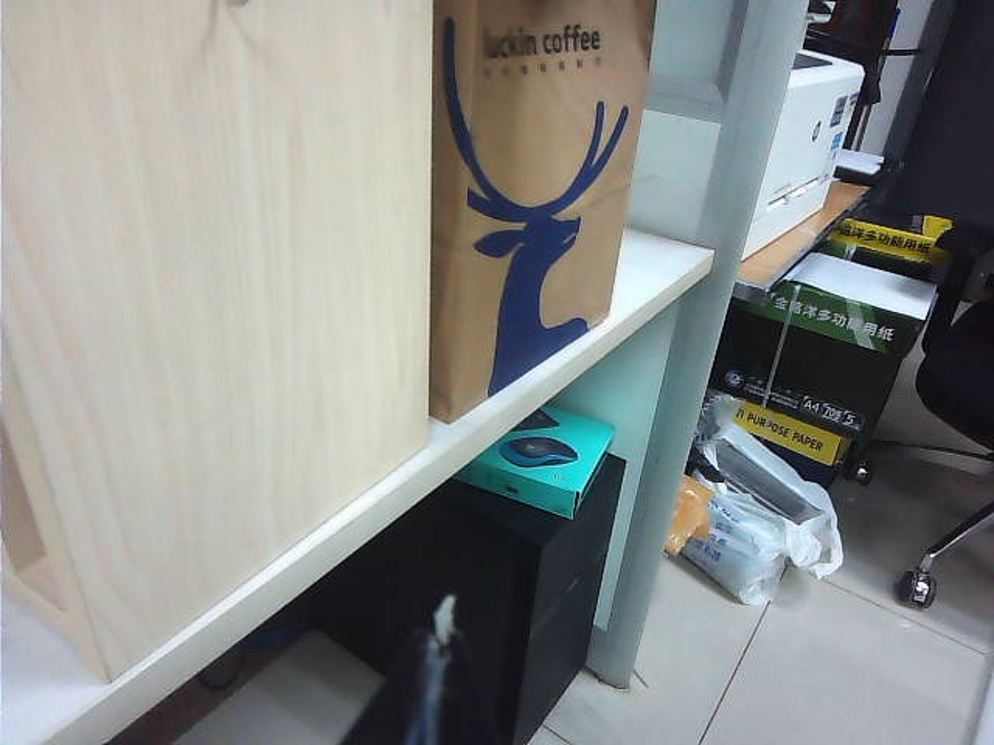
Looking at this frame, how far are the fingertips from the white platform @ column 56, row 702?
9.5 inches
Work out how much the end effector should move sideways and vertically to point at the wooden board @ column 215, row 162.
3.5 inches to the left, then 1.1 inches up
Going 10 inches along the direction the fingers point: short of the wooden board @ column 215, row 162 still?
no
